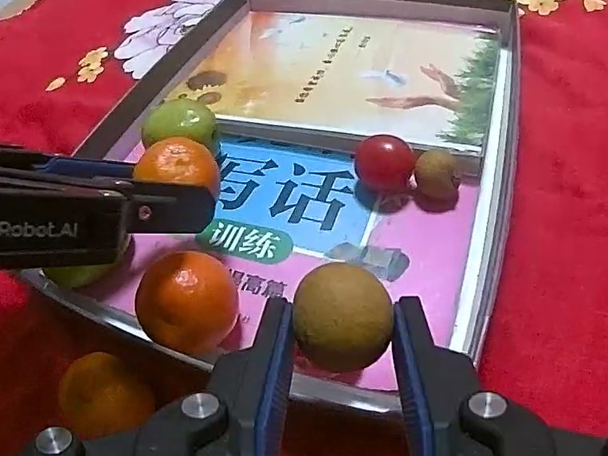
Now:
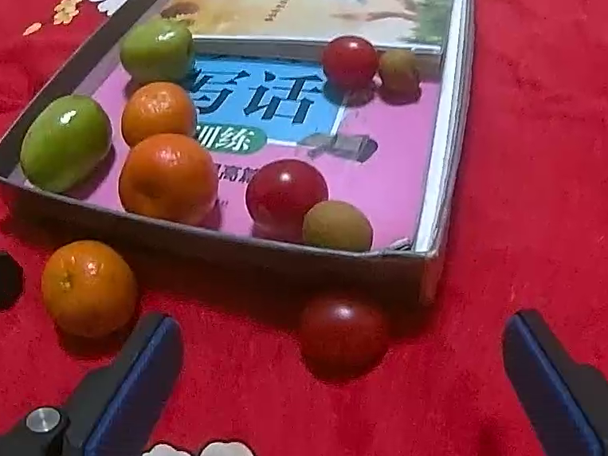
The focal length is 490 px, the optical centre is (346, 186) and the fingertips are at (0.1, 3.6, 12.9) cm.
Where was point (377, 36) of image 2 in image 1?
[414, 131]
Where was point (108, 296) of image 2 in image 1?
[126, 417]
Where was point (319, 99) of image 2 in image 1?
[349, 201]
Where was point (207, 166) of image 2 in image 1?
[227, 289]
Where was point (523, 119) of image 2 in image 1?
[565, 232]
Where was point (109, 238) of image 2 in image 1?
[127, 359]
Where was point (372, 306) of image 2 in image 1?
[392, 454]
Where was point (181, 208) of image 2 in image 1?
[198, 335]
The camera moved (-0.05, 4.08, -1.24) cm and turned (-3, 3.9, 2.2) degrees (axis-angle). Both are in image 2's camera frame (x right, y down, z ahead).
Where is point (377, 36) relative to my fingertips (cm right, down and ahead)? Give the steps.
In image 1: (414, 131)
Lens distortion: too large to triangulate
Depth ≈ 27.0 cm
Right of the camera ≈ 1.8 cm
Down from the camera ≈ -8.6 cm
From the fingertips = (right, down, depth) - fingertips = (1.8, -8.6, 27.0) - (0.1, 3.6, 12.9) = (1.7, -12.2, 14.1) cm
Would closing now pinch that exact spot? no
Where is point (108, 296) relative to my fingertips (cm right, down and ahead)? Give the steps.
In image 1: (126, 417)
Lens distortion: too large to triangulate
Depth ≈ 17.1 cm
Right of the camera ≈ -9.2 cm
Down from the camera ≈ 4.3 cm
From the fingertips = (right, down, depth) - fingertips = (-9.2, 4.3, 17.1) - (0.1, 3.6, 12.9) = (-9.3, 0.7, 4.2) cm
Would closing now pinch that exact spot? no
